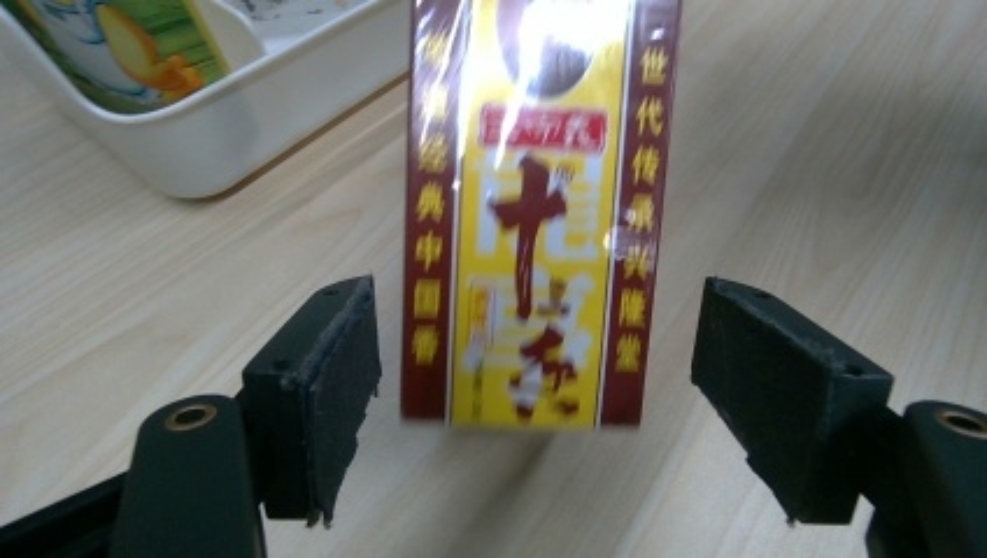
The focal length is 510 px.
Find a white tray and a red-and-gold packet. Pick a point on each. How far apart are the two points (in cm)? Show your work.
White tray: pixel (196, 145), depth: about 18.7 cm
Red-and-gold packet: pixel (543, 75), depth: about 11.2 cm
Gap in the image plane: about 12.2 cm
Depth gap = 18.7 - 11.2 = 7.5 cm
Distance = sqrt(gap in the image plane^2 + depth gap^2) = sqrt(12.2^2 + 7.5^2) = 14.3 cm
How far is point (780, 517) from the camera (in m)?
0.153
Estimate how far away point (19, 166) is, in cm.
22.5
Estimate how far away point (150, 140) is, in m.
0.178
